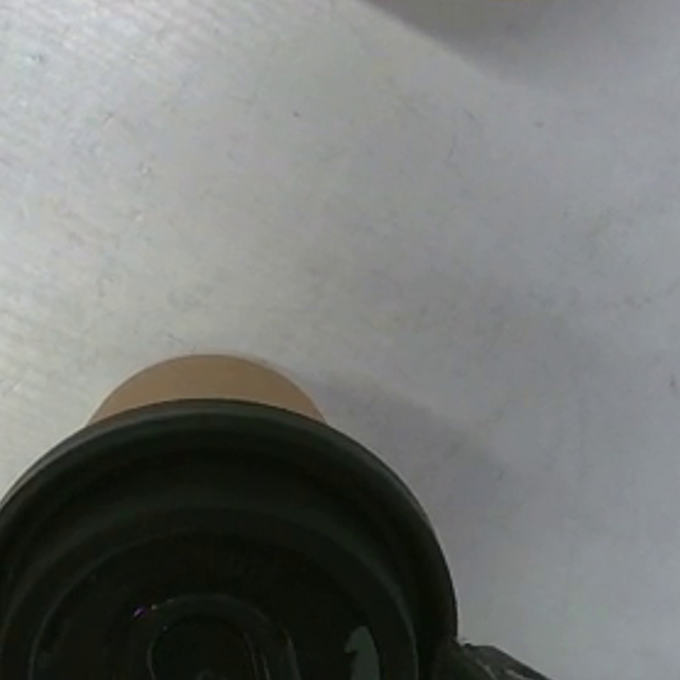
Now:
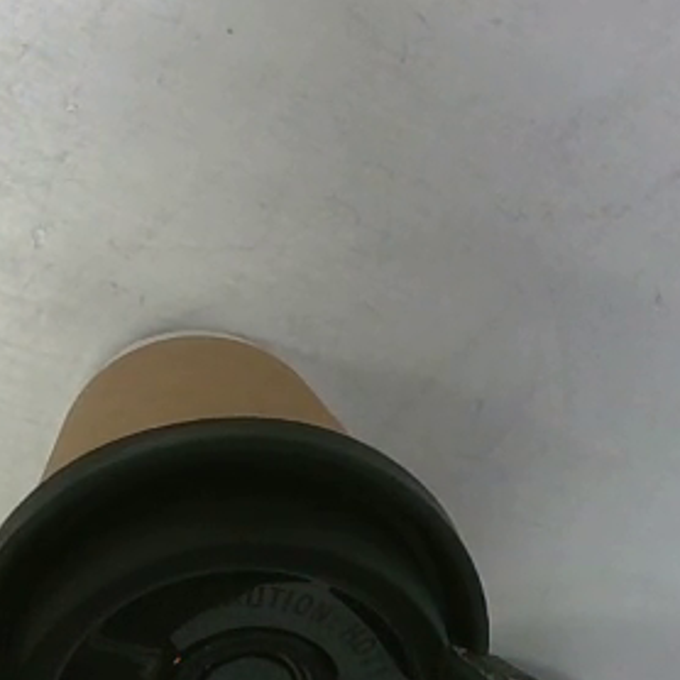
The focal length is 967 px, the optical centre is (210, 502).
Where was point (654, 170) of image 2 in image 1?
[675, 267]
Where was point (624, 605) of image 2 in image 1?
[627, 675]
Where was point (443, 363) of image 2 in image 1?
[470, 430]
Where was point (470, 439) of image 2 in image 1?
[490, 504]
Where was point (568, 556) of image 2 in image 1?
[576, 623]
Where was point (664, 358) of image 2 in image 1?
[676, 441]
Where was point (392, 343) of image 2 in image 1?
[423, 409]
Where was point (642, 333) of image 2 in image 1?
[656, 417]
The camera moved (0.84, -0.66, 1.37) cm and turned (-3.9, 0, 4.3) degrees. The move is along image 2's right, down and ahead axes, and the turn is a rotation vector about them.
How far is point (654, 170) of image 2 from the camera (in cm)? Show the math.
Match in image 1: (675, 267)
Lens distortion: small
Without the rotation = (675, 267) rotated by (3.9, 0, -4.3) degrees = (663, 161)
Shift in x = 663 - 654 = 9 px, too small to triangulate
Depth ≈ 21.2 cm
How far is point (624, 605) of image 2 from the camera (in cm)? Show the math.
Match in image 1: (627, 675)
Lens distortion: small
Without the rotation = (627, 675) rotated by (3.9, 0, -4.3) degrees = (633, 577)
Shift in y = 577 - 605 = -28 px
Pixels from centre = 577 - 502 = 75 px
Depth = (focal length * move down - pixels from centre * move ahead) / shift = (967 * (-0.66) - 75 * 1.37) / (-28) = (-638.22 - 102.75) / (-28) = -740.97 / (-28) = 26.5 cm
